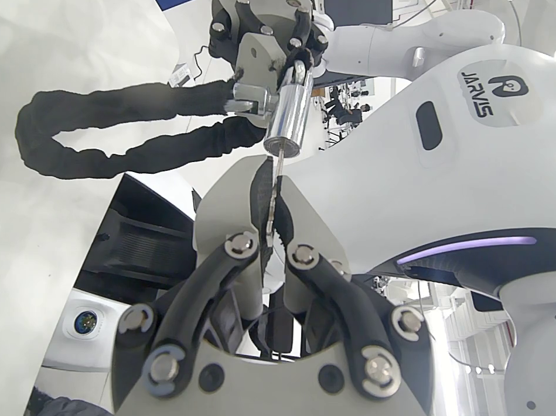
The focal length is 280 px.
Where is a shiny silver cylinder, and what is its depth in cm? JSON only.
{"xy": [287, 125], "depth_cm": 13.0}
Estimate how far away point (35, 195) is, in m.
0.294
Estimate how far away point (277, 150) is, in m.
0.135
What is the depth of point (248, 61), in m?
0.167
